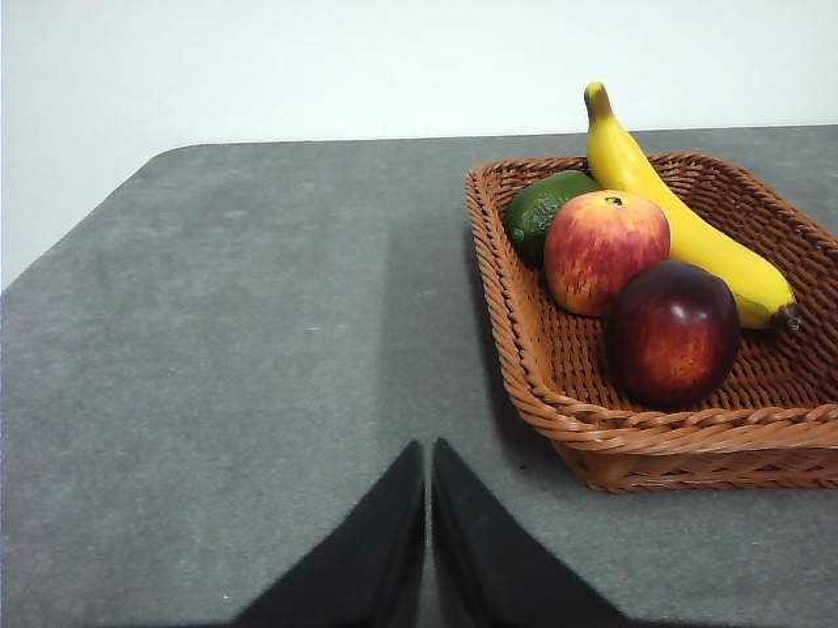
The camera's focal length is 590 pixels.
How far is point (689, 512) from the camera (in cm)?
25.2
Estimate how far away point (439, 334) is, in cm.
36.7
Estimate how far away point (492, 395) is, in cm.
31.6
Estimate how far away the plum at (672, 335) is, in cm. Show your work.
Real size ≈ 6.8 cm
Endpoints: (638, 400), (706, 272)
Size in pixels = √((706 − 638)² + (400 − 272)²) = 145 px
Depth = focal length × real size ÷ size in pixels = 590 × 6.8 ÷ 145 = 27.7 cm
